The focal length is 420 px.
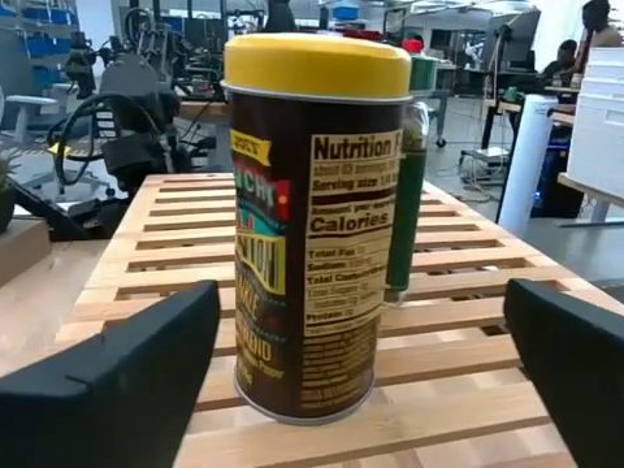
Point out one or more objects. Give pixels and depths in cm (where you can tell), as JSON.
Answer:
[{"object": "yellow-lidded jar", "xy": [320, 222], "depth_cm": 10.3}, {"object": "green-lidded jar", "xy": [411, 195]}]

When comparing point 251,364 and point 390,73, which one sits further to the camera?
point 251,364

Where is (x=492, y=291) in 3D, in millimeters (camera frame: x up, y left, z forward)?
(-30, -93, 212)

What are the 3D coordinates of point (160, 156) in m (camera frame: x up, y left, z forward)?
(0.088, 0.171, 0.479)

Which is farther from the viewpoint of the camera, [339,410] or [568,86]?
[568,86]

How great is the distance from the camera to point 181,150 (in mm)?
613

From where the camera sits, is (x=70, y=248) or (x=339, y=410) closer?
(x=339, y=410)

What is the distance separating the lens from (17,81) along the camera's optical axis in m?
3.063

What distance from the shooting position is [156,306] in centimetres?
8.8

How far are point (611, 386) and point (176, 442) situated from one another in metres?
0.082

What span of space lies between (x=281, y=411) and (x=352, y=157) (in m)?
0.079

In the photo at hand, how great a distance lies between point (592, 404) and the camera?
0.075 m

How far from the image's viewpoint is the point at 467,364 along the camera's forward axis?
157 millimetres

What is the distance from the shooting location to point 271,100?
0.094 meters

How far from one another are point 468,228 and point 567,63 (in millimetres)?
3692

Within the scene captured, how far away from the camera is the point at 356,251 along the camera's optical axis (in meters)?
0.110

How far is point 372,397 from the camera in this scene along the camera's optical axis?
0.142 m

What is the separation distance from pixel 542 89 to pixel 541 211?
38.19 inches
